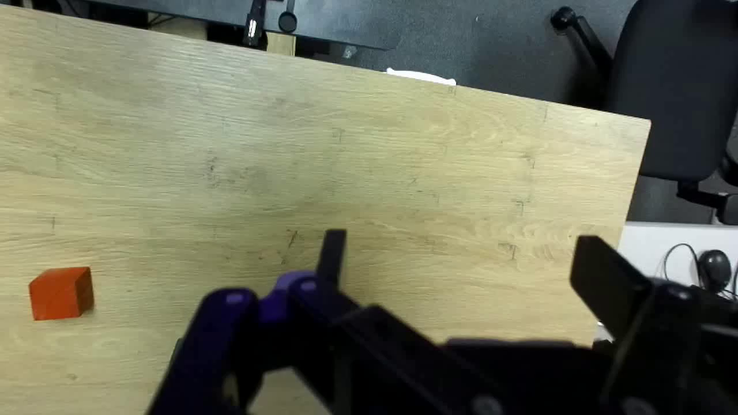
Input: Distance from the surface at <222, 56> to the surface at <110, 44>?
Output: approx. 10.0cm
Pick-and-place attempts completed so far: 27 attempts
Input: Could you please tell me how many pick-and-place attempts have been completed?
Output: 27 attempts
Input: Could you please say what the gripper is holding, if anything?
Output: Nothing that I can see.
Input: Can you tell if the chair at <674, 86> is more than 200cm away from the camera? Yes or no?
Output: no
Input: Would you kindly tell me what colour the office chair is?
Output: It is black.
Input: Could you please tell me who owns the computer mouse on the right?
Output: Sorry, the photo can't tell me.
